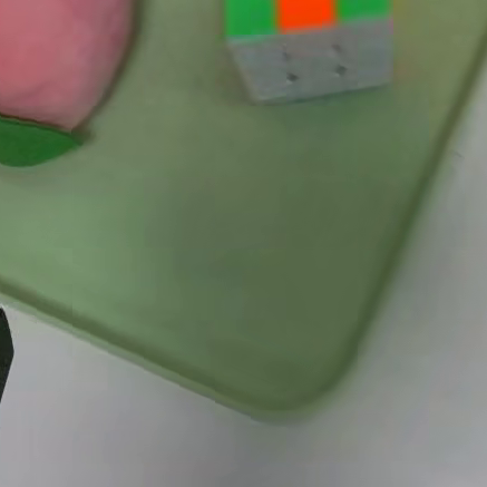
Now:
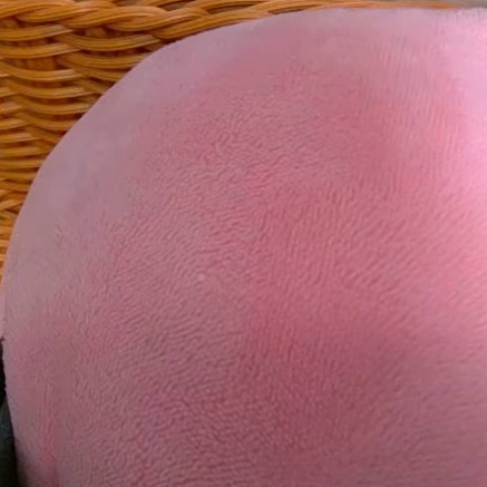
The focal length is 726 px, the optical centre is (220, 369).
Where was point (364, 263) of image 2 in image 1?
out of view
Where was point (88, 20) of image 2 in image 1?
out of view
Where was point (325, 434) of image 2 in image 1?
out of view
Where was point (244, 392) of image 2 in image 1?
out of view
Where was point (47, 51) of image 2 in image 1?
out of view
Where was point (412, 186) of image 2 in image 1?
out of view
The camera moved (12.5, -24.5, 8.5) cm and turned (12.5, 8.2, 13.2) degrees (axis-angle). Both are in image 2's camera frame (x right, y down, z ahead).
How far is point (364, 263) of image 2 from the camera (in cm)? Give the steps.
Same point in image 1: out of view, so can't triangulate
Depth by eye: about 7.0 cm
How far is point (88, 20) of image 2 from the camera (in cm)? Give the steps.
Same point in image 1: out of view, so can't triangulate
Depth by eye: about 18.2 cm
